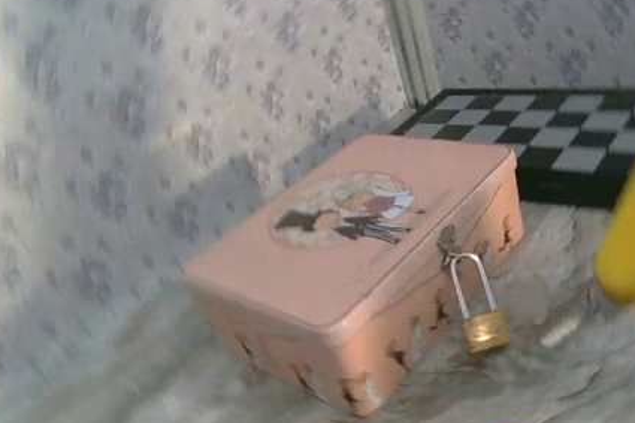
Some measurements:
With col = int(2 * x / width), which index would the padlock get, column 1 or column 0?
column 1
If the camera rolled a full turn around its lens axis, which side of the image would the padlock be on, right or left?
right
